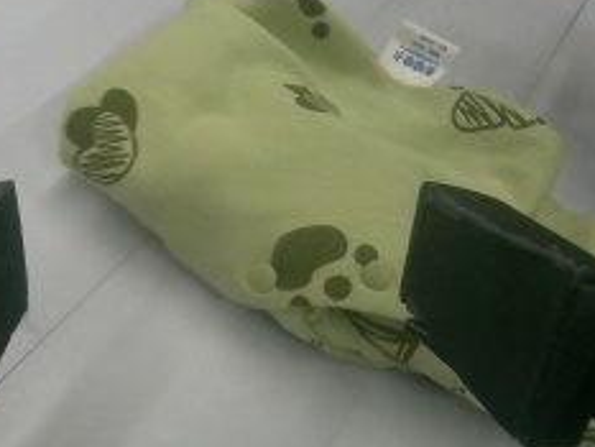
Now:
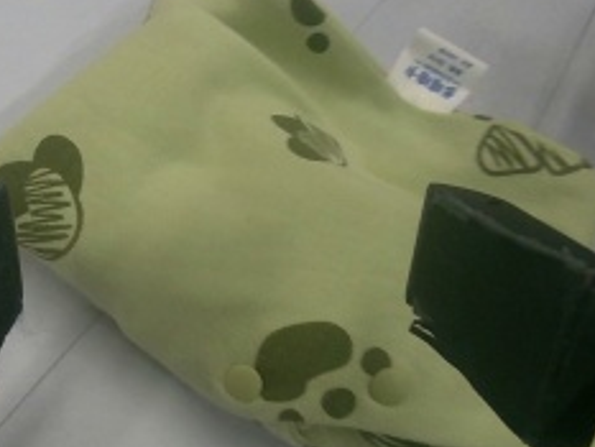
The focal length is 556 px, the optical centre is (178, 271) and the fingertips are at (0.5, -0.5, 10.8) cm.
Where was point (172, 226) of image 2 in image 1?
[206, 154]
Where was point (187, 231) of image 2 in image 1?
[218, 158]
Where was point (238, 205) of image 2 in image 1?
[257, 141]
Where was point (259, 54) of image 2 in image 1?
[273, 39]
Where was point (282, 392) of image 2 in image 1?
[292, 281]
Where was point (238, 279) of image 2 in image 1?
[258, 194]
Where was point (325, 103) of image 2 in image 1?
[327, 79]
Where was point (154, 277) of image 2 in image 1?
[192, 193]
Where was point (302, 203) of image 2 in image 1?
[307, 141]
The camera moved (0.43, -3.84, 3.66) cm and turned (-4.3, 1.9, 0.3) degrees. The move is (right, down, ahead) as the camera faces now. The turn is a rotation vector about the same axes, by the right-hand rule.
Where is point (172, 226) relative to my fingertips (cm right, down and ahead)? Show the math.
In image 1: (206, 154)
Lens distortion: small
With the camera's turn undone = (206, 154) rotated by (4.3, -1.9, -0.3) degrees = (187, 110)
Disparity in y = 110 − 226 = -116 px
Pixels from centre = 110 − 271 = -161 px
Depth = (focal length × move down − pixels from centre × move ahead) / disparity = (556 × (-3.84) − (-161) × 3.66) / (-116) = (-2135.04 − (-589.26)) / (-116) = -1545.78 / (-116) = 13.3 cm
Right of the camera = (x − centre x) × depth / focal length = (172 − 178) × 13.3 / 556 = -0.1 cm
Down from the camera = (y − centre y) × depth / focal length = (226 − 271) × 13.3 / 556 = -1.1 cm
From the fingertips = (right, down, depth) − fingertips = (-0.1, -1.1, 13.3) − (0.5, -0.5, 10.8) = (-0.6, -0.6, 2.5) cm
Between the fingers? no
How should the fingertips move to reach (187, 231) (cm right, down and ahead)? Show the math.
In image 1: (218, 158)
Lens distortion: small
With the camera's turn undone = (218, 158) rotated by (4.3, -1.9, -0.3) degrees = (199, 114)
Disparity in y = 114 − 231 = -117 px
Pixels from centre = 114 − 271 = -157 px
Depth = (focal length × move down − pixels from centre × move ahead) / disparity = (556 × (-3.84) − (-157) × 3.66) / (-117) = (-2135.04 − (-574.62)) / (-117) = -1560.42 / (-117) = 13.3 cm
Right of the camera = (x − centre x) × depth / focal length = (187 − 178) × 13.3 / 556 = 0.2 cm
Down from the camera = (y − centre y) × depth / focal length = (231 − 271) × 13.3 / 556 = -1.0 cm
From the fingertips = (right, down, depth) − fingertips = (0.2, -1.0, 13.3) − (0.5, -0.5, 10.8) = (-0.3, -0.5, 2.5) cm
Between the fingers? no
